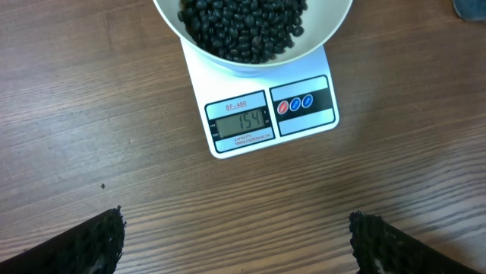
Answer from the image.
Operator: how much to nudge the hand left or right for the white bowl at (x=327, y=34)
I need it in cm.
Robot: Looks like 6.6 cm right.
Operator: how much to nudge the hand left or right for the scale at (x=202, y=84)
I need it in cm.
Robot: Looks like 4.4 cm left.
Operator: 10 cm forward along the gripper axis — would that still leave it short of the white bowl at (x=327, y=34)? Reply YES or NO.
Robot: YES.
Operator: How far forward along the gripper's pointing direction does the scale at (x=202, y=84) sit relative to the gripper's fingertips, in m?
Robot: 0.191 m.
